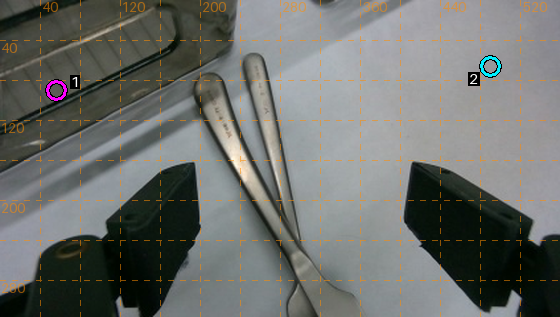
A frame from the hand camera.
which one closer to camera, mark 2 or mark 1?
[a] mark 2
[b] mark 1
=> [b]
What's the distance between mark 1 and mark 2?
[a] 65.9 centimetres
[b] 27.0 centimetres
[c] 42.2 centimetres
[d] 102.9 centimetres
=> [b]
